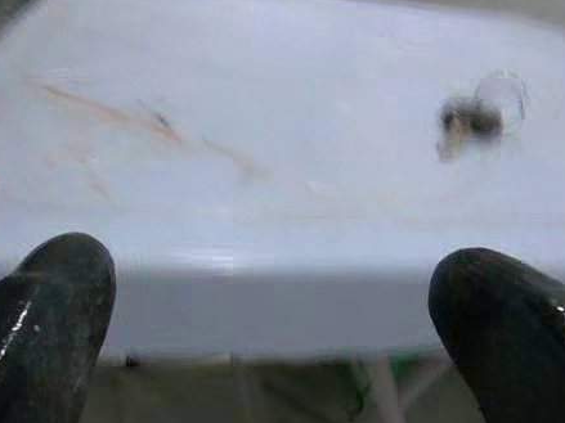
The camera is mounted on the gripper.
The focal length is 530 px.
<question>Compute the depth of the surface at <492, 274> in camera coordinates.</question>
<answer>That's 3.5 in.</answer>
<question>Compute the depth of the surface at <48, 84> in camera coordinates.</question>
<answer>That's 12.1 in.</answer>
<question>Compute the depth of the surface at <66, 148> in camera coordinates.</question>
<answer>That's 9.4 in.</answer>
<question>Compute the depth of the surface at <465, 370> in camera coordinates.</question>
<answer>That's 3.7 in.</answer>
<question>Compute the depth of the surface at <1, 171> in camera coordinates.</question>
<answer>That's 8.3 in.</answer>
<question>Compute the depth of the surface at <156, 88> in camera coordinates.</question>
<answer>That's 13.0 in.</answer>
